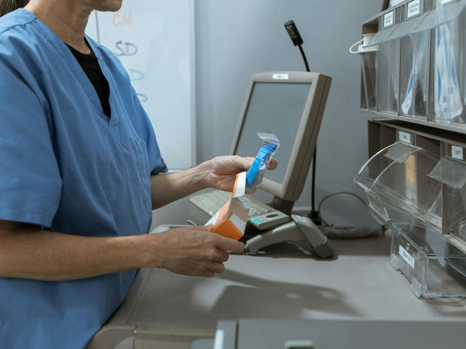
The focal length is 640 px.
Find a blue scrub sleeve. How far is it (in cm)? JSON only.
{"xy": [1, 138], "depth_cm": 95.2}
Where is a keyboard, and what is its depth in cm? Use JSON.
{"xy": [222, 198], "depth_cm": 161.2}
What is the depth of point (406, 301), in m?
1.162
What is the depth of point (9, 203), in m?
0.953
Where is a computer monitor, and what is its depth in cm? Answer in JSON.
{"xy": [285, 120], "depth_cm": 148.5}
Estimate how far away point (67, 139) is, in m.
1.034
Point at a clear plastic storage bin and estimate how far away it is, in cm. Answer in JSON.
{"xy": [457, 191], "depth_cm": 105.2}
